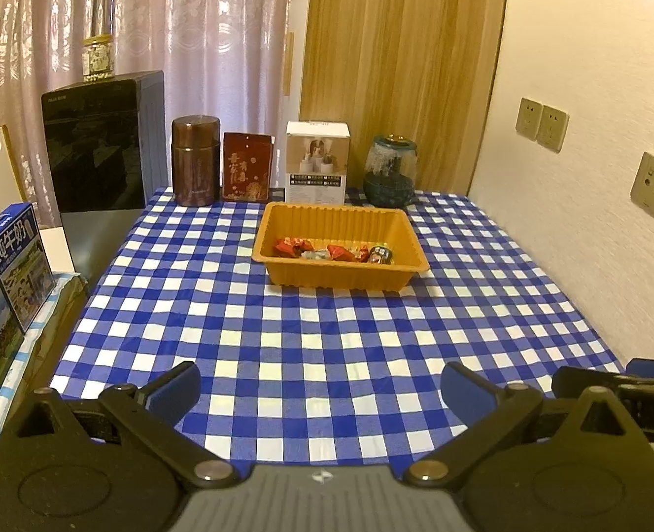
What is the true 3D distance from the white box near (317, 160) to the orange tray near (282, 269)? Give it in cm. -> 31 cm
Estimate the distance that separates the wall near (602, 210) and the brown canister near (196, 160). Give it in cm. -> 84 cm
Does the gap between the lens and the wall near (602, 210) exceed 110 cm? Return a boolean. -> False
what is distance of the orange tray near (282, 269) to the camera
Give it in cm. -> 57 cm
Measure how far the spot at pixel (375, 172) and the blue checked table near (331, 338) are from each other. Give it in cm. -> 48 cm
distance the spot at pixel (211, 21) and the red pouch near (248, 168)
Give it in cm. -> 109 cm
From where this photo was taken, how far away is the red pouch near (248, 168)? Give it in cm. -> 79 cm
